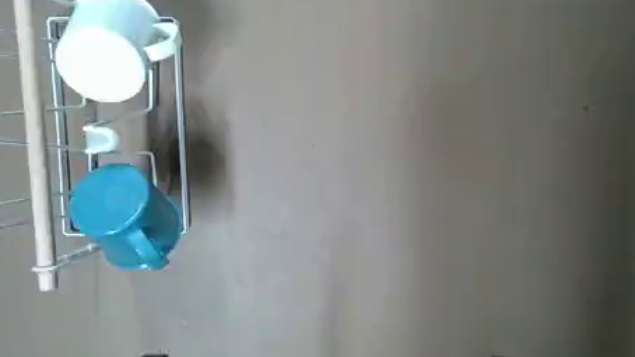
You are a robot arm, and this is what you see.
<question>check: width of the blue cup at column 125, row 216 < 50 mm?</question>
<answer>no</answer>
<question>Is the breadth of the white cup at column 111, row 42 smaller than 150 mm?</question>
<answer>yes</answer>
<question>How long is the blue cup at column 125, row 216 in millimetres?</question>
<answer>approx. 92 mm</answer>
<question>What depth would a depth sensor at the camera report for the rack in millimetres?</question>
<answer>approx. 403 mm</answer>
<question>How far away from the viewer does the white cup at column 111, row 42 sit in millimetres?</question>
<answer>approx. 405 mm</answer>
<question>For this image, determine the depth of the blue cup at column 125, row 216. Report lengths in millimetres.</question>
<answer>approx. 424 mm</answer>
